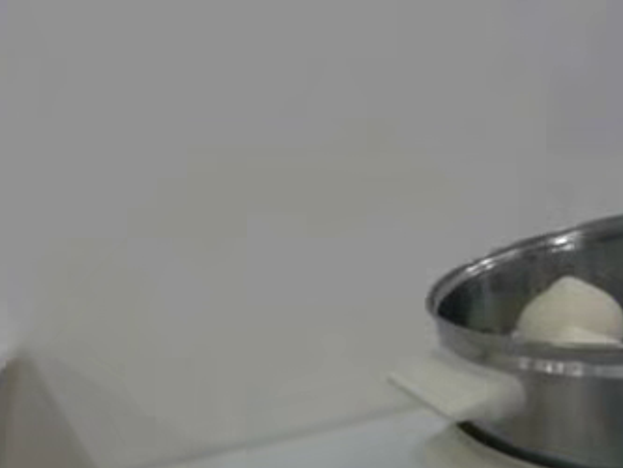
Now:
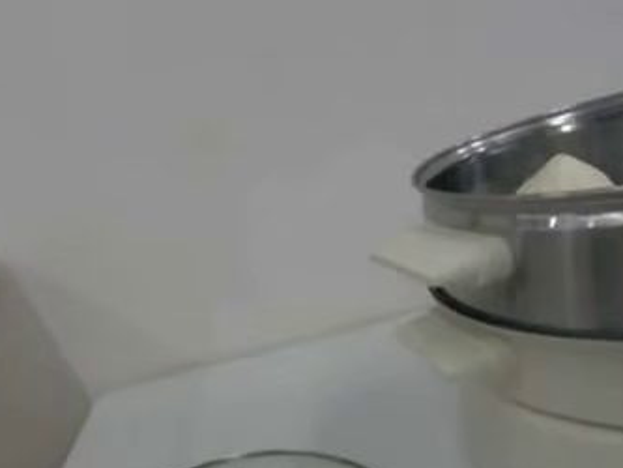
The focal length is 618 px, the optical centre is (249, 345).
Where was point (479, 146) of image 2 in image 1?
[489, 264]
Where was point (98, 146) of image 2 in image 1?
[120, 242]
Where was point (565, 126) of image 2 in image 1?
[570, 245]
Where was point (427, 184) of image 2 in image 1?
[440, 308]
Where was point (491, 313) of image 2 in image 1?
[507, 442]
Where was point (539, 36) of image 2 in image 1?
[543, 147]
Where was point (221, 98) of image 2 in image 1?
[240, 199]
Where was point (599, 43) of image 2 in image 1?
[600, 154]
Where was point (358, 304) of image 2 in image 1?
[370, 395]
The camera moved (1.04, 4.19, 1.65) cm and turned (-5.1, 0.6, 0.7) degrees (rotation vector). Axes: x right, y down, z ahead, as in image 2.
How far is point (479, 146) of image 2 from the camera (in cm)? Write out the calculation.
Match in image 1: (489, 264)
Lens distortion: small
Corrected for the turn = (489, 264) rotated by (5.1, -0.6, -0.7) degrees = (484, 205)
Shift in y = 205 − 146 = 59 px
Pixels from centre = 205 − 345 = -140 px
Depth = (focal length × move down − pixels from centre × move ahead) ÷ shift = (618 × 4.19 − (-140) × 1.65) ÷ 59 = (2589.42 − (-231)) ÷ 59 = 2820.42 ÷ 59 = 47.8 cm
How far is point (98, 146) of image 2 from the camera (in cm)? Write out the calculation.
Match in image 1: (120, 242)
Lens distortion: small
Corrected for the turn = (120, 242) rotated by (5.1, -0.6, -0.7) degrees = (109, 186)
Shift in y = 186 − 146 = 40 px
Pixels from centre = 186 − 345 = -159 px
Depth = (focal length × move down − pixels from centre × move ahead) ÷ shift = (618 × 4.19 − (-159) × 1.65) ÷ 40 = (2589.42 − (-262.35)) ÷ 40 = 2851.77 ÷ 40 = 71.3 cm
